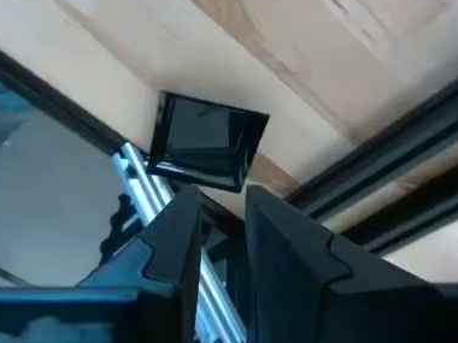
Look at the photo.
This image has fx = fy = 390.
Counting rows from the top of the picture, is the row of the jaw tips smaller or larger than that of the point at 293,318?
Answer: Smaller.
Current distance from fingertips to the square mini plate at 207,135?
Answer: Approx. 12.5 centimeters.
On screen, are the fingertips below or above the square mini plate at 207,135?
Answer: Below.
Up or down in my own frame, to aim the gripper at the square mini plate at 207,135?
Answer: Down.
